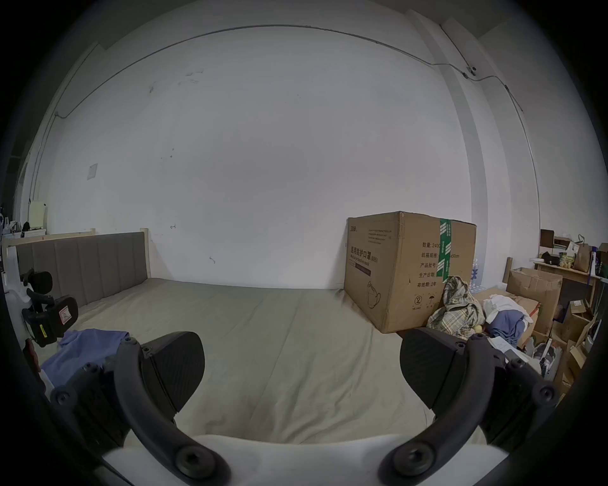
From the viewpoint of this photo, the surface at 152,246 is 107.4 cm away.
The surface at 180,152 appears at a camera distance of 103.6 cm.
In this image, the depth of the surface at 410,168 is roughly 119.3 cm.
The surface at 449,325 is at a depth of 48.3 cm.
Along the camera's viewing axis, the surface at 318,283 is 121.7 cm out.
